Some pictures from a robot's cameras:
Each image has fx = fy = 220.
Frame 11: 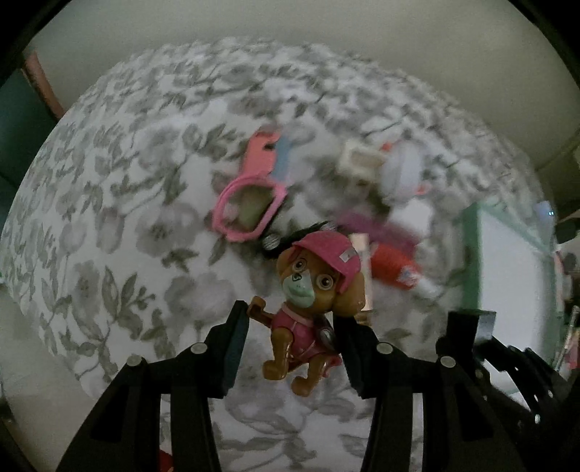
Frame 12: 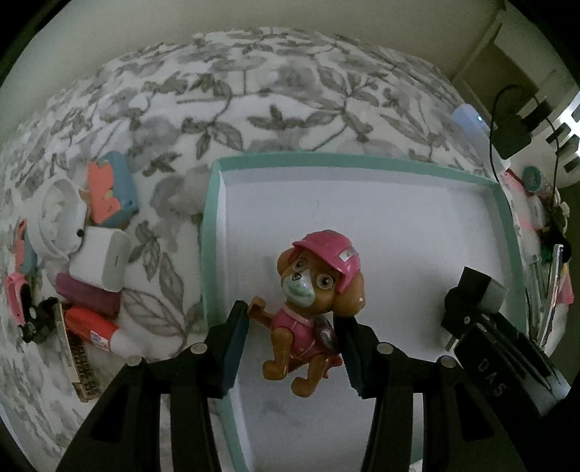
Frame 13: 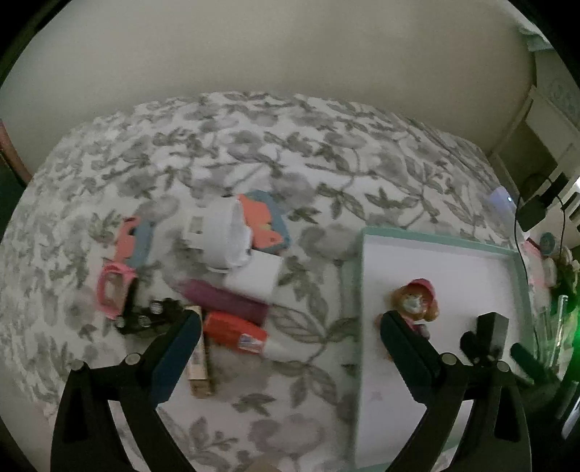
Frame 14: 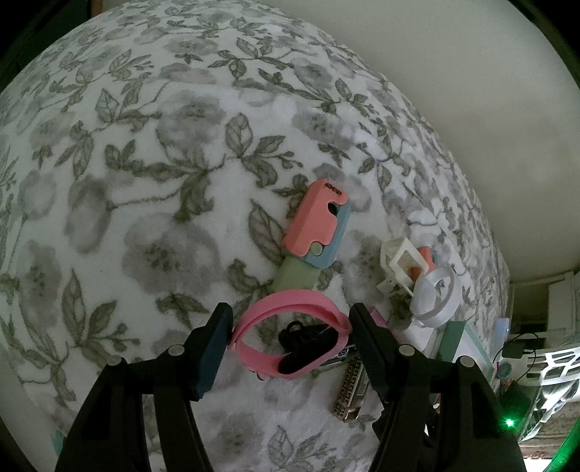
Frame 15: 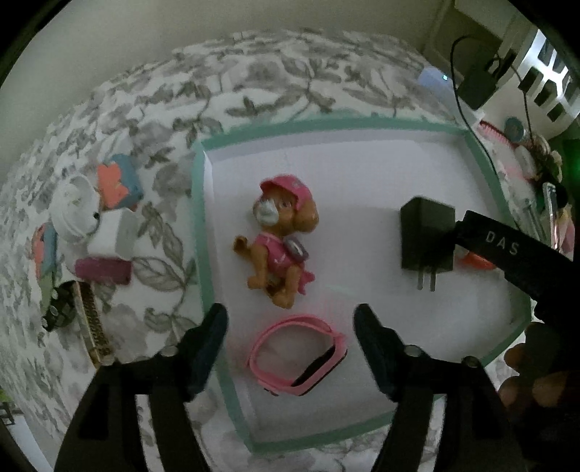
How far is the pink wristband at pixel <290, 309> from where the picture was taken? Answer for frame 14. 0.101m
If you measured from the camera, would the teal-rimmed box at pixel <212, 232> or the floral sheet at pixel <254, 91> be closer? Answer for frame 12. The teal-rimmed box
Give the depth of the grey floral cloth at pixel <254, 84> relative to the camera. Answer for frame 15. 0.209m
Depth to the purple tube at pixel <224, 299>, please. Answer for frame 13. 0.192m
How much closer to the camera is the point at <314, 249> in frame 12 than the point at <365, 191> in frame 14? 0.123m
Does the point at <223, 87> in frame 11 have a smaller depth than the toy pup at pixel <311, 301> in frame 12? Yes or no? No
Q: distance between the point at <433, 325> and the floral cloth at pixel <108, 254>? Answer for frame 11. 0.348m
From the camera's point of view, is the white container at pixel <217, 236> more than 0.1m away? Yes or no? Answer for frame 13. Yes
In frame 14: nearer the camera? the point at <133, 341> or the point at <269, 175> The point at <133, 341>
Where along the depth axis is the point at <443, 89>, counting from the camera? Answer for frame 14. 0.283m
